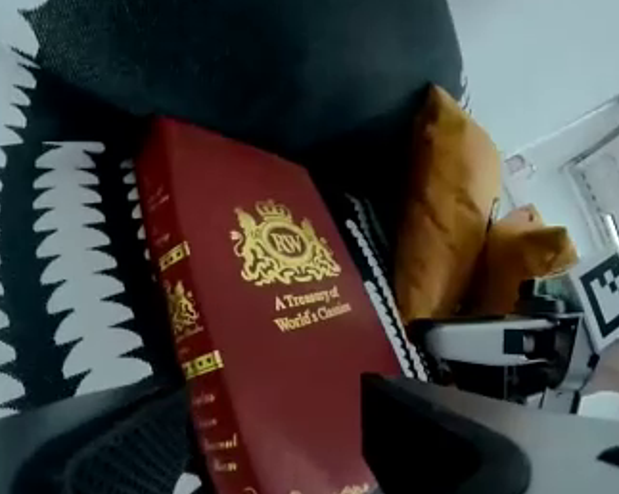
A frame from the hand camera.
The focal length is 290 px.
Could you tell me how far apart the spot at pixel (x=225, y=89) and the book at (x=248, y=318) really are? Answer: About 6.4 in, straight-line.
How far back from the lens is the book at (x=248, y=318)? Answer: 5.9 in, roughly.
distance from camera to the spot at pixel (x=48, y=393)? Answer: That's 3.8 in.
